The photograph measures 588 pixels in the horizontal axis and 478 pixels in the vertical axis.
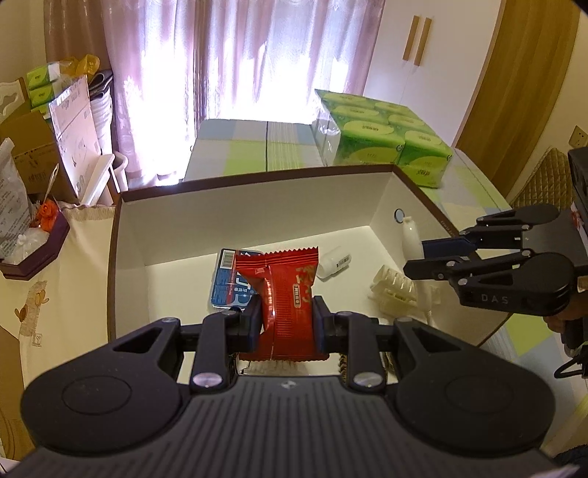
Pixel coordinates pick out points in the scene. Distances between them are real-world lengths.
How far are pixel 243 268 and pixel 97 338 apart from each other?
55.4cm

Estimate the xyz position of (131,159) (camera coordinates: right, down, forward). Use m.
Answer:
(-0.942, -0.453, 1.417)

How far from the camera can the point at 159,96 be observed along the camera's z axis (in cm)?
122.6

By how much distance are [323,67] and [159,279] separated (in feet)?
4.666

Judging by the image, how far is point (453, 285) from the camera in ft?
0.552

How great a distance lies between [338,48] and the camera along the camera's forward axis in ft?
3.945

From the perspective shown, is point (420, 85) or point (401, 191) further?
point (420, 85)

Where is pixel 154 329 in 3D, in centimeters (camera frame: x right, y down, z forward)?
(-4.7, 3.3, 8.4)

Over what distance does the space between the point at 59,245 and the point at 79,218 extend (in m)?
0.119

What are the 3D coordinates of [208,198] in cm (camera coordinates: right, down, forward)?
(-8.3, -3.8, 27.7)

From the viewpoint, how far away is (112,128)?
3.972 feet

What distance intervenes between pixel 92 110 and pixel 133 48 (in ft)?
1.363

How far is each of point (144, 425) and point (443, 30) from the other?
3.800 feet

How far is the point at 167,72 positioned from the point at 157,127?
12.89 inches

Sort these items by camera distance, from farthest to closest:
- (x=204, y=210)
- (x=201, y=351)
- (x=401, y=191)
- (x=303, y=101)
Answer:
1. (x=303, y=101)
2. (x=401, y=191)
3. (x=204, y=210)
4. (x=201, y=351)

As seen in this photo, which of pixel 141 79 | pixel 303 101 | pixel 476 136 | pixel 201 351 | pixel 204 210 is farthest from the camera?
pixel 303 101

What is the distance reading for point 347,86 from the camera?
4.501ft

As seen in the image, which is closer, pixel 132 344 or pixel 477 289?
pixel 132 344

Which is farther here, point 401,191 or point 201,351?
point 401,191

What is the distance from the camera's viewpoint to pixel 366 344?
0.078 meters

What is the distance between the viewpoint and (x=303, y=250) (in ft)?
0.515

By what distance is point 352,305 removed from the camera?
0.323 metres

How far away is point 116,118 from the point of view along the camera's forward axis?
4.024 ft
